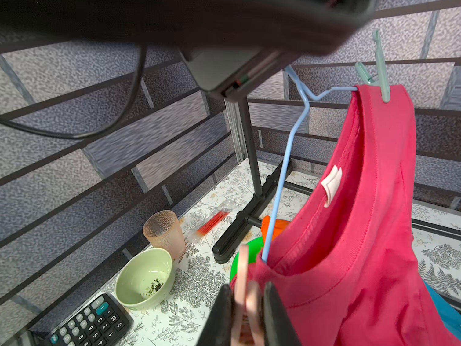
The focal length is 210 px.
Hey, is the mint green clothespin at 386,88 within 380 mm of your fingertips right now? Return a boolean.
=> true
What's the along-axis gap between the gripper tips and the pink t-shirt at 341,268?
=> 51 mm
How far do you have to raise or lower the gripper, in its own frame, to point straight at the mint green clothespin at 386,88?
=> up 67 mm
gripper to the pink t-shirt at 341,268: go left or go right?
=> right
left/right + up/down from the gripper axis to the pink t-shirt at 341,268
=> right 73 mm and down 41 mm
